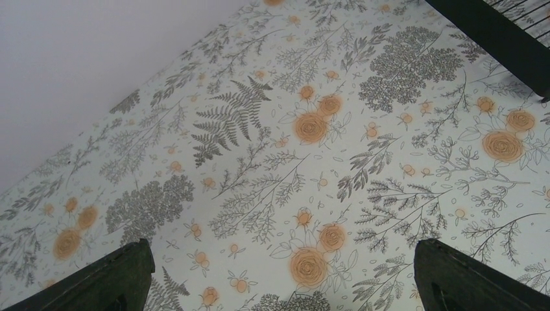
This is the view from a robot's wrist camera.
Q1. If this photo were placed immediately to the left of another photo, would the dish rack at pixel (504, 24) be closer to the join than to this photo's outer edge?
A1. Yes

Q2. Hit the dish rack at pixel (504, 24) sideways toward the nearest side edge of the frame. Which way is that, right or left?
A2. Right

